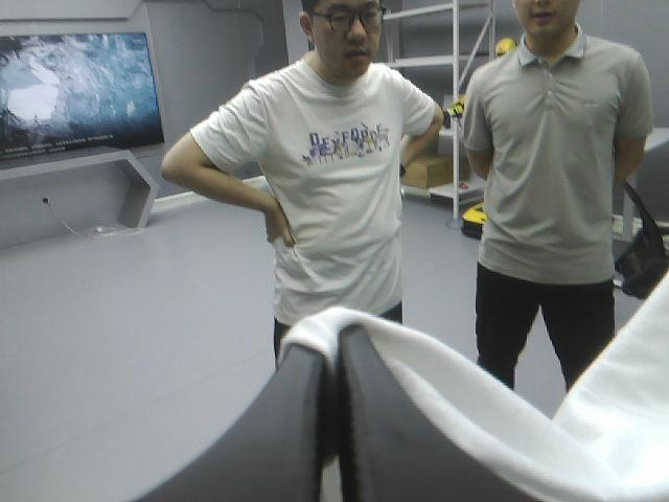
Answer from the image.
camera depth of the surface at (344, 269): 107.1 centimeters
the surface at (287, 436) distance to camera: 7.3 centimeters
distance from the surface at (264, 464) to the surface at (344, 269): 100.8 centimeters
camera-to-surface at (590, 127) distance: 117.5 centimeters
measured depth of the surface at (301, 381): 8.9 centimeters
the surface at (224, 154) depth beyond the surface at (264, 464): 94.7 centimeters
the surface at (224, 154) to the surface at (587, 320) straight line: 100.8 centimeters
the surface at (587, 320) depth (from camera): 134.3 centimeters
